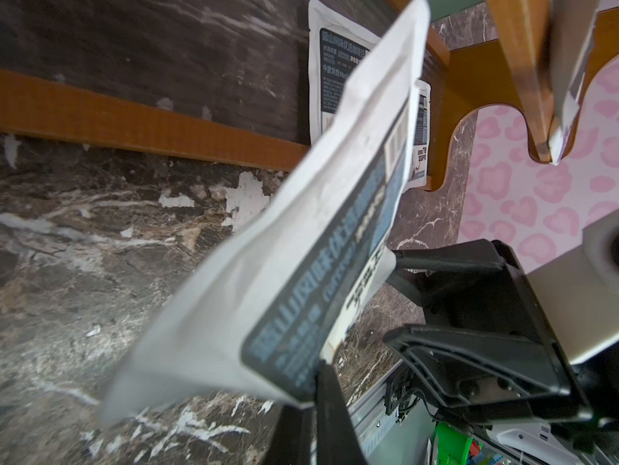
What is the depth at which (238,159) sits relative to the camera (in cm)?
16.2

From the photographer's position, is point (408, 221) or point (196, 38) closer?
point (196, 38)

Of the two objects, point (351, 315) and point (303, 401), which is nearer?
point (303, 401)

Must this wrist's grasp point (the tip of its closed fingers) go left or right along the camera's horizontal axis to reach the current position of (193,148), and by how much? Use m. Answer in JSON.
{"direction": "left", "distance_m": 0.065}

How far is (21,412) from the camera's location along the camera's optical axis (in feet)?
0.423

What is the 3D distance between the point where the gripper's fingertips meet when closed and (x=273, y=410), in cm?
20.1

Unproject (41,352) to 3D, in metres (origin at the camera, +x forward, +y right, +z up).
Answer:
(0.130, -0.132, -0.055)

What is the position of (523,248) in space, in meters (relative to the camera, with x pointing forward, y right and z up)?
(0.650, 0.545, -0.039)

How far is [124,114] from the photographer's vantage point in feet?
0.391

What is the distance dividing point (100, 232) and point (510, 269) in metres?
0.241

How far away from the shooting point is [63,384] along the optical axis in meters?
0.138

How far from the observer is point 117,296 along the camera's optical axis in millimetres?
149

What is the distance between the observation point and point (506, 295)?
0.155 metres

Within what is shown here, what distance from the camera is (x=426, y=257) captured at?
6.49 inches

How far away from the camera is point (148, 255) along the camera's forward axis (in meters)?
0.157

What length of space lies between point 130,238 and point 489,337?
7.96 inches

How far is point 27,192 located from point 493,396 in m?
0.252

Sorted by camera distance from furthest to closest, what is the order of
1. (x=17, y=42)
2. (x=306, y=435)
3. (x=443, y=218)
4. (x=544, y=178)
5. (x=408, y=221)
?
(x=544, y=178)
(x=443, y=218)
(x=408, y=221)
(x=17, y=42)
(x=306, y=435)

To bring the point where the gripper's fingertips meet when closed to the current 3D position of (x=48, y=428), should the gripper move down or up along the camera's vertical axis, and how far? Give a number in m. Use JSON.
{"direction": "down", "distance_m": 0.045}

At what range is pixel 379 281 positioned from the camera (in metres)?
0.155

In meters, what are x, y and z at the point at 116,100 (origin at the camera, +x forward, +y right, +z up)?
(0.117, -0.086, 0.055)

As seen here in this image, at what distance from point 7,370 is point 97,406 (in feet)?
0.155

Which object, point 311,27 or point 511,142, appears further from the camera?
point 511,142

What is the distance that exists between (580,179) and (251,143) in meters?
0.766

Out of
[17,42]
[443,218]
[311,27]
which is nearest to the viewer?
[17,42]

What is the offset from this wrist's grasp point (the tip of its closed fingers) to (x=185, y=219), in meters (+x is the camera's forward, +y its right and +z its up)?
(0.073, -0.081, 0.058)

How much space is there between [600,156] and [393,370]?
0.621m
